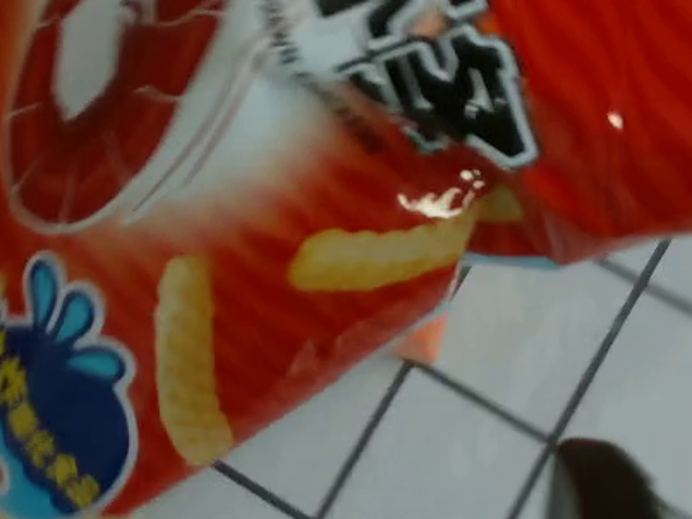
Seen from the camera, of the point at (605, 287) and the point at (358, 9) the further one is the point at (605, 287).
The point at (62, 167) appears at a camera distance of 0.202 metres.
The point at (134, 296) has a depth from the camera of 0.195 metres.
The camera's distance to the point at (59, 116) is greater than its distance to the point at (423, 81) by 0.031 metres.
